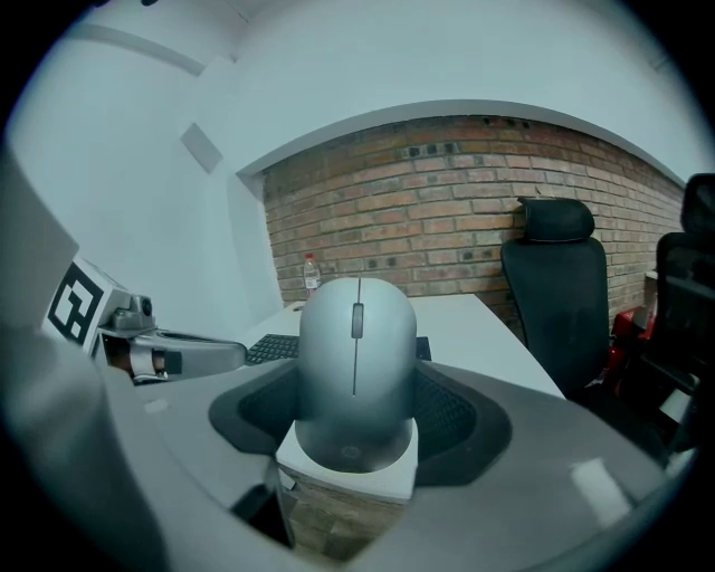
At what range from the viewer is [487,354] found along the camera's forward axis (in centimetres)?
27.3

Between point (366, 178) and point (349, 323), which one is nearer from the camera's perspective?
point (349, 323)

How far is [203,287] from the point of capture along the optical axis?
590mm

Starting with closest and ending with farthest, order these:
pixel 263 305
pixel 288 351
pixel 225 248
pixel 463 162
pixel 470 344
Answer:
1. pixel 470 344
2. pixel 288 351
3. pixel 463 162
4. pixel 225 248
5. pixel 263 305

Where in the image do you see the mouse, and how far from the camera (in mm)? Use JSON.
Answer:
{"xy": [355, 369], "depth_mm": 71}

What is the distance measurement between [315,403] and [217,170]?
3.177ft

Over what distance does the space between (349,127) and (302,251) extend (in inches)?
21.40

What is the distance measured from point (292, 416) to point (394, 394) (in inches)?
2.18

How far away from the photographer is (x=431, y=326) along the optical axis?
1.388 feet

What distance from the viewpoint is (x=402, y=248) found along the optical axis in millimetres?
624

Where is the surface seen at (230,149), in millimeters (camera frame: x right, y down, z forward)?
(-559, -590, 525)

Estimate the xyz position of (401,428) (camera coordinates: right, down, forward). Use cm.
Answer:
(2.4, 7.8, 7.2)

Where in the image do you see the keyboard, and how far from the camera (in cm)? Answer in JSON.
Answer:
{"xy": [274, 349], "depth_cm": 38.1}

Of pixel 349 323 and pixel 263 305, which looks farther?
pixel 263 305

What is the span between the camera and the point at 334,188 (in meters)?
0.643

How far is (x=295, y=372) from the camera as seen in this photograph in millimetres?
77

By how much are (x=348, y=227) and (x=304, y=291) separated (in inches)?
14.58

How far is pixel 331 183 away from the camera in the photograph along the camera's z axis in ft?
2.106

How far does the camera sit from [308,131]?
46.5cm
